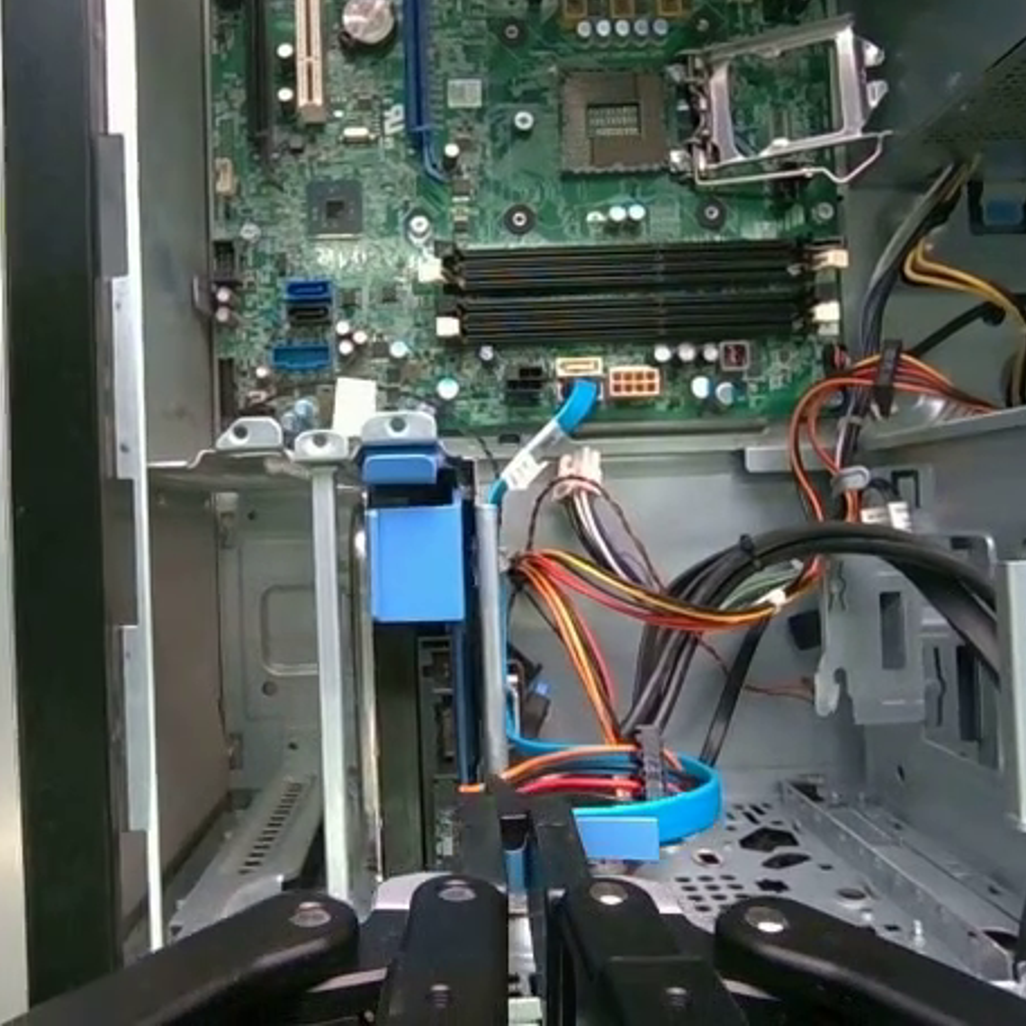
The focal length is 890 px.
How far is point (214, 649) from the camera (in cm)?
35.4
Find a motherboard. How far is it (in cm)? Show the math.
Location: (466, 221)
Edges: (212, 189), (838, 189)
Size in the image = 838 − 212 = 626 px
True size ≈ 24.9 cm
Depth = focal length × true size ÷ size in the image = 890 × 24.9 ÷ 626 = 35.4 cm
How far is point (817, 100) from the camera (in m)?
0.35
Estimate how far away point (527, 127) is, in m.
0.36
